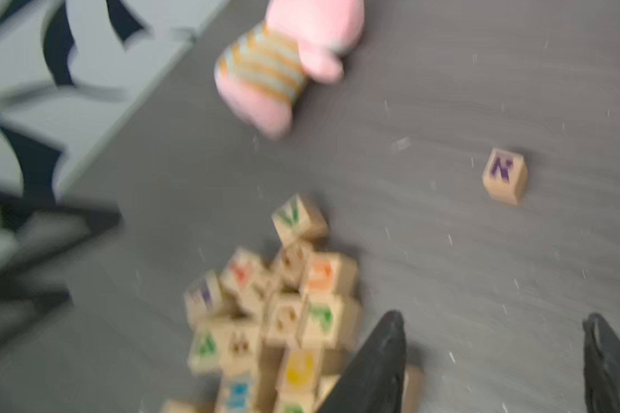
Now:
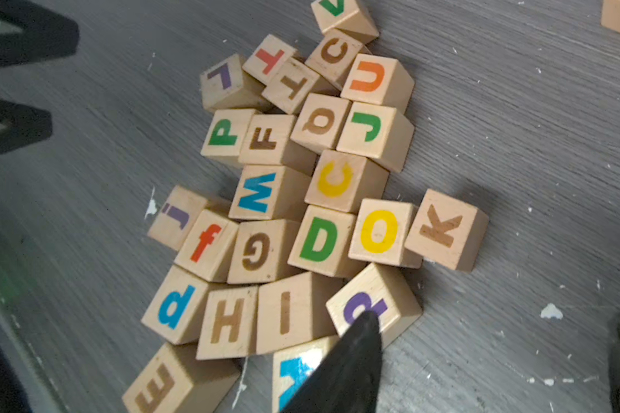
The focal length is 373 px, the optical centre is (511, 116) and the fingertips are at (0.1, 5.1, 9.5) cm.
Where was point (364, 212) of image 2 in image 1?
[323, 389]
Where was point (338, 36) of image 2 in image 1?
[294, 241]
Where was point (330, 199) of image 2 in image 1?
[296, 385]
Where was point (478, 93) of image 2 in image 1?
[407, 265]
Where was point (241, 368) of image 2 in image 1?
out of view
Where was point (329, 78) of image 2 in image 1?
[289, 278]
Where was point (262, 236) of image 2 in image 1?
out of view
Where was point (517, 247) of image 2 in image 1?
[444, 390]
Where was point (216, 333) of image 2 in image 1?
out of view
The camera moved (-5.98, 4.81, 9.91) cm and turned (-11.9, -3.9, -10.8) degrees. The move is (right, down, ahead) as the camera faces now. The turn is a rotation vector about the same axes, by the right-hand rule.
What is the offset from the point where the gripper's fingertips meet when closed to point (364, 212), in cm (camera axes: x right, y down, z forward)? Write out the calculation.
In image 1: (323, 389)
Lens distortion: small, but non-square pixels can throw off triangulation
Estimated depth ≈ 19.5 cm
Right of the camera ≈ -7.7 cm
Down from the camera ≈ 4.7 cm
Offset = (right, down, depth) - fingertips = (-7.7, 4.7, 19.5) - (0.1, 5.1, 9.5) = (-7.8, -0.4, 10.0) cm
Would the fingertips close on that exact spot? no
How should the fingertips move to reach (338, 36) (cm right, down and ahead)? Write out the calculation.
In image 1: (294, 241)
Lens distortion: small, but non-square pixels can throw off triangulation
Estimated depth ≈ 24.4 cm
Right of the camera ≈ -11.3 cm
Down from the camera ≈ -4.9 cm
Offset = (right, down, depth) - fingertips = (-11.3, -4.9, 24.4) - (0.1, 5.1, 9.5) = (-11.4, -10.0, 14.9) cm
Would the fingertips close on that exact spot? no
